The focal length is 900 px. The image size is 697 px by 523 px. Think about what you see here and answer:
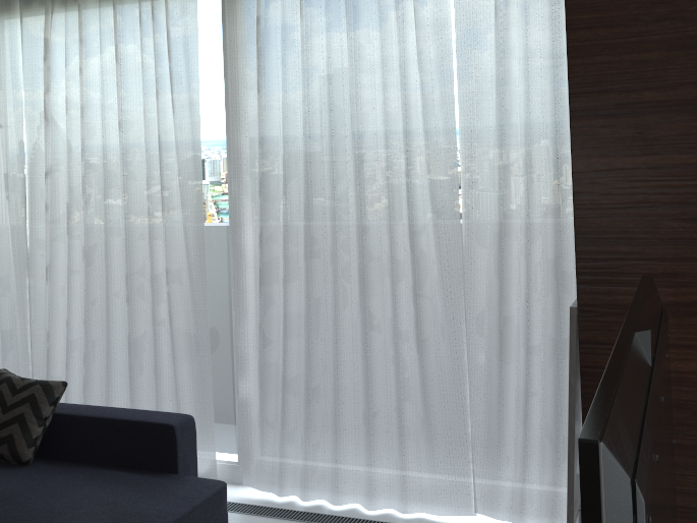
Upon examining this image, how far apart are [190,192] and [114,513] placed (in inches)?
65.0

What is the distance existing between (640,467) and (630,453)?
2 centimetres

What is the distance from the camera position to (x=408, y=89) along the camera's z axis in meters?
3.91

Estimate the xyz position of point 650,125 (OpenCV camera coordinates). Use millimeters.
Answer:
(674, -305, 2036)

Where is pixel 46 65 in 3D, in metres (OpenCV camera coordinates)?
(-1.60, -1.03, 4.60)

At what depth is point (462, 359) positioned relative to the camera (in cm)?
399

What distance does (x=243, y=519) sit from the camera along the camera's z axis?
13.6ft

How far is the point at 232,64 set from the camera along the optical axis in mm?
4227

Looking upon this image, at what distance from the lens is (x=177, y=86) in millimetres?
4393

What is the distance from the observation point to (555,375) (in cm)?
384

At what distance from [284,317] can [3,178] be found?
1865 mm

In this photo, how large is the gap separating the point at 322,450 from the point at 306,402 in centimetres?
24

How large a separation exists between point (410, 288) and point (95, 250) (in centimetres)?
172

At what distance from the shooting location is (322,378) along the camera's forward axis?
4.25m

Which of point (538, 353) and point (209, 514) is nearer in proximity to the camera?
point (209, 514)

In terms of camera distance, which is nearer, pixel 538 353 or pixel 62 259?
pixel 538 353

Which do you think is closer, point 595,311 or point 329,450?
point 595,311

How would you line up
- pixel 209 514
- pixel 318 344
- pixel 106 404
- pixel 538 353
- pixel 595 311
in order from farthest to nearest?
pixel 106 404 > pixel 318 344 > pixel 538 353 > pixel 209 514 > pixel 595 311

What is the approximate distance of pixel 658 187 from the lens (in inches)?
80.6

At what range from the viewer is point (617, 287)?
210 centimetres

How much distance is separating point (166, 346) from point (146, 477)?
0.98m

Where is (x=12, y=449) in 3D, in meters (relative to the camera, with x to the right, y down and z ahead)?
(-1.44, 0.80, 3.88)

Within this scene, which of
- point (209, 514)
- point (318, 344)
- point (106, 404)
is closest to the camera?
point (209, 514)
